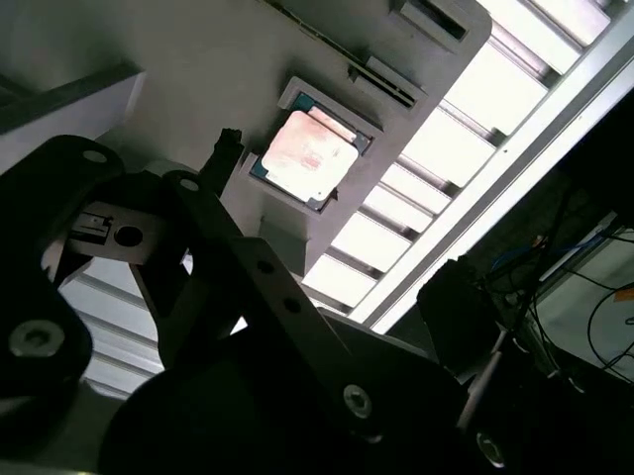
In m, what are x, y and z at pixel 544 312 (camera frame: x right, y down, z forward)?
(0.726, 0.243, 1.235)

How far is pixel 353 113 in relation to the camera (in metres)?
0.20

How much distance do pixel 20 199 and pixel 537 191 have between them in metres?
1.31

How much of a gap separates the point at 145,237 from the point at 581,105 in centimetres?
23.7

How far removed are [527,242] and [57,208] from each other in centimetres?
140.1

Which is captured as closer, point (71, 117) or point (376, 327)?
point (71, 117)

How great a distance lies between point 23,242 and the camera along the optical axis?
2.62 inches

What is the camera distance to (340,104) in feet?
0.66

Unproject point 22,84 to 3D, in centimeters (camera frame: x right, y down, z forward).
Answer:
(-15.9, -8.2, 21.1)

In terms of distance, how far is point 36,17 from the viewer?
19.4 cm

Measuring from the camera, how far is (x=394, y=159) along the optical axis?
22.9 centimetres

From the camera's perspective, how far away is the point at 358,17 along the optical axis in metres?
0.19

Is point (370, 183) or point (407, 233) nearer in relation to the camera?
point (370, 183)

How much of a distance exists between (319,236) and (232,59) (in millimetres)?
116

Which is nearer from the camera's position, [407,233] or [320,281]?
[407,233]

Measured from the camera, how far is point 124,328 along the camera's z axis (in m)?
0.32

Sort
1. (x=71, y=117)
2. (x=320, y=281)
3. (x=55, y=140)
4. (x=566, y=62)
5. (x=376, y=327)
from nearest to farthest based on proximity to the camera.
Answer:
(x=55, y=140) → (x=71, y=117) → (x=566, y=62) → (x=320, y=281) → (x=376, y=327)

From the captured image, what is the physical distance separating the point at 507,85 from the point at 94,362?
37.7cm

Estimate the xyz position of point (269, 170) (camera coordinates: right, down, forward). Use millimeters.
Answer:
(-25, -36, 219)

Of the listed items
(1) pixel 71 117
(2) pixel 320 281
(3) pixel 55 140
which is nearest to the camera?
(3) pixel 55 140

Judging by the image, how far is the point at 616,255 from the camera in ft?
3.62

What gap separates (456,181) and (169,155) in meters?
0.17

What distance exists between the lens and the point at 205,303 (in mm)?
94
